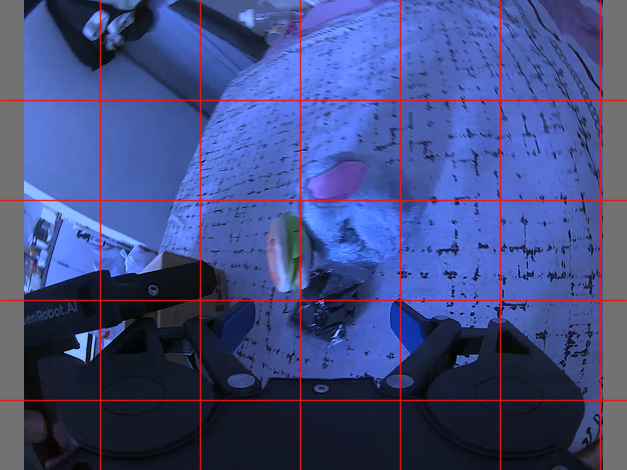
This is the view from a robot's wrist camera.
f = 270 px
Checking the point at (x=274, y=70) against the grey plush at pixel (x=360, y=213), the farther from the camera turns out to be the point at (x=274, y=70).
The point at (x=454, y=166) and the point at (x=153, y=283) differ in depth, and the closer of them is the point at (x=153, y=283).
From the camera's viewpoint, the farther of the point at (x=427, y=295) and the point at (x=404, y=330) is the point at (x=427, y=295).
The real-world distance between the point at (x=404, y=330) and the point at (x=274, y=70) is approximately 22 inches.
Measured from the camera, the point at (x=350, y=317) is 9 inches away.
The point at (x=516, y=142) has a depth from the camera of 7 inches.
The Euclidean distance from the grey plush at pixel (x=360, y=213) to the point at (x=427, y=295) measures 3 inches.
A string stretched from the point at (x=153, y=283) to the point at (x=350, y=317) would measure 6 inches.
